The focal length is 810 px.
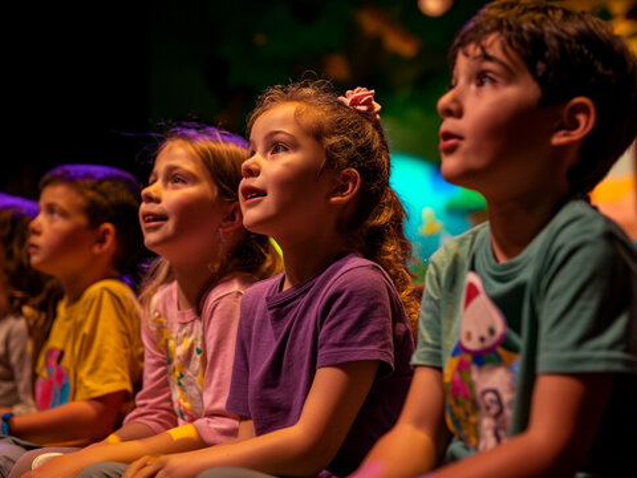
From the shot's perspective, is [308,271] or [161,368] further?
[161,368]

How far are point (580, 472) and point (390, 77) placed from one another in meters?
4.58

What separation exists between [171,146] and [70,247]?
55 cm

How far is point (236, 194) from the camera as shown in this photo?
2.07 m

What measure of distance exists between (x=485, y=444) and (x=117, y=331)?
1375 millimetres

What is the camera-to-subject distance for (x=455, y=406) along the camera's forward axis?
117 cm

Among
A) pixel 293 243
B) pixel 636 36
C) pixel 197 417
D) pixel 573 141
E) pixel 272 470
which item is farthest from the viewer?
pixel 636 36

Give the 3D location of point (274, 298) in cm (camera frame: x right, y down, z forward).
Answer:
(-9, 12, 162)

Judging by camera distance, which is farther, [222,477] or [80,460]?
[80,460]

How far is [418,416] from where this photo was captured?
1.20 meters

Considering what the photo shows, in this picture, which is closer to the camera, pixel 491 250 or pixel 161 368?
pixel 491 250

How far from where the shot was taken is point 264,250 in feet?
6.87

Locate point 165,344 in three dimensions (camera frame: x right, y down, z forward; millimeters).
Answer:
(-398, 274, 2094)

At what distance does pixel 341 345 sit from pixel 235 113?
4.11 meters

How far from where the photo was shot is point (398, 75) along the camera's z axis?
17.6ft

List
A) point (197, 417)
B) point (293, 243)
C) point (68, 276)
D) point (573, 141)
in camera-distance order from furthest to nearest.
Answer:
1. point (68, 276)
2. point (197, 417)
3. point (293, 243)
4. point (573, 141)

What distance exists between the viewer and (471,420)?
3.76 feet

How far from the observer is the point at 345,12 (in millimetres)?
5370

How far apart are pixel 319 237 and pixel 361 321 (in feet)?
0.89

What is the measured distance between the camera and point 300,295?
1584mm

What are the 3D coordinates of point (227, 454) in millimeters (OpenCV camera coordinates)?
(-152, 361, 1354)

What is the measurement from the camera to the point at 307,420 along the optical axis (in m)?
1.36

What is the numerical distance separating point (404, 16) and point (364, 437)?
4248mm
